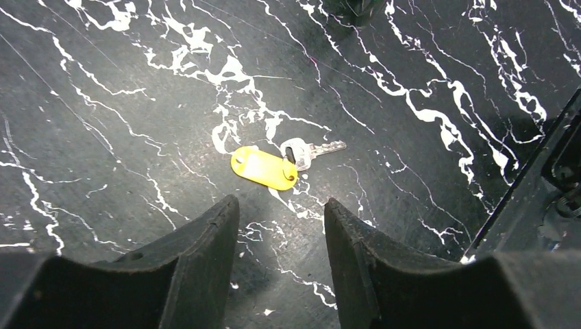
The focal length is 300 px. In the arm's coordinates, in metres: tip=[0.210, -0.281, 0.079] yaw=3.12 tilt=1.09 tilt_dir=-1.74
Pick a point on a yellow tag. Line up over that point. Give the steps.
Yellow tag: at (257, 166)
Spot straight below the gripper: (256, 208)
Gap right in the image ~ -0.002 m
Gap up in the image ~ 0.030 m
Image right, in the arm's axes = (cos(yaw), sin(yaw)) = (cos(3.12), sin(3.12)) = (-1.000, 0.022)
Image up, in the arm's axes = (-sin(yaw), cos(yaw)) = (-0.022, -1.000)
Move = gap right * image right + gap up * image up = -0.002 * (-1.000, 0.022) + 0.030 * (-0.022, -1.000) = (0.001, -0.030) m
Target = tip + move = (0.210, -0.281) + (0.001, -0.030) = (0.211, -0.311) m
Distance to move = sqrt(0.001**2 + (-0.030)**2) = 0.030 m
Lined up to begin with (within 0.02 m)? 0.030 >= 0.02, so no
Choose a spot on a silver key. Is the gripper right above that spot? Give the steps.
Silver key: at (305, 151)
Spot straight below the gripper: (256, 208)
Gap right in the image ~ 0.036 m
Gap up in the image ~ 0.044 m
Image right, in the arm's axes = (cos(yaw), sin(yaw)) = (cos(3.12), sin(3.12)) = (-1.000, 0.022)
Image up, in the arm's axes = (-sin(yaw), cos(yaw)) = (-0.022, -1.000)
Move = gap right * image right + gap up * image up = 0.036 * (-1.000, 0.022) + 0.044 * (-0.022, -1.000) = (-0.037, -0.043) m
Target = tip + move = (0.210, -0.281) + (-0.037, -0.043) = (0.173, -0.324) m
Distance to move = sqrt((-0.037)**2 + (-0.043)**2) = 0.057 m
Lined up (within 0.02 m)? 0.057 >= 0.02, so no
